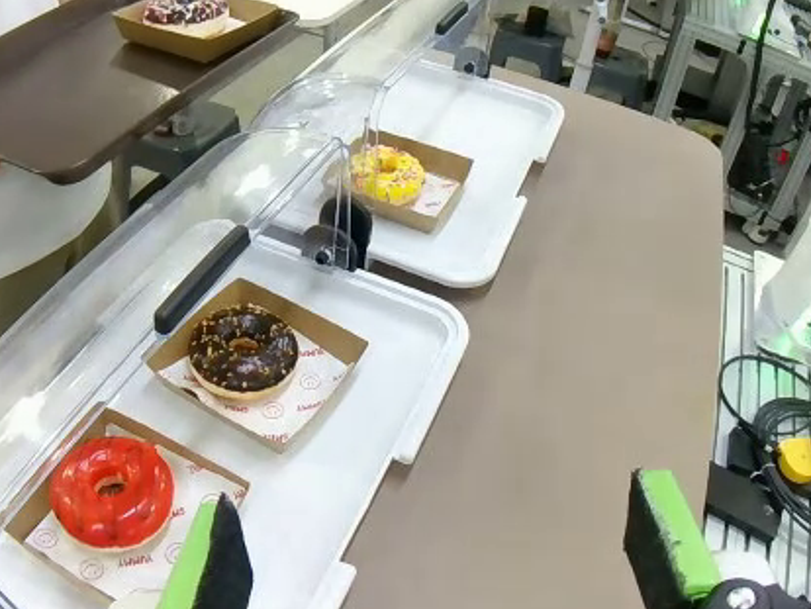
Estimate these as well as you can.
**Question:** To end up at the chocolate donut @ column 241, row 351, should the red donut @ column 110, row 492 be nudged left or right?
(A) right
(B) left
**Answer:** (A) right

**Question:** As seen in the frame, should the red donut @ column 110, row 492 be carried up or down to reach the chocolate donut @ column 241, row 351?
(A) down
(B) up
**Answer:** (B) up

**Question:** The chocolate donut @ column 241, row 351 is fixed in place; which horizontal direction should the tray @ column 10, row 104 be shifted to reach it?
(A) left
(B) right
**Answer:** (B) right

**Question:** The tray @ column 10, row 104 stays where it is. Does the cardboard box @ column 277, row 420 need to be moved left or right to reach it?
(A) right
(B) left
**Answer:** (B) left

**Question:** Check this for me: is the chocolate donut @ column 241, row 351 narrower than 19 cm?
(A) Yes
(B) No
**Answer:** (A) Yes

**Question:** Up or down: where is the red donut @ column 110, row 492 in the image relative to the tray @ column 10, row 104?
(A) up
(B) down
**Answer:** (B) down

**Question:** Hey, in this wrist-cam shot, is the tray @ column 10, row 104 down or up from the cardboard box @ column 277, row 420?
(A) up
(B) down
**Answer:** (A) up

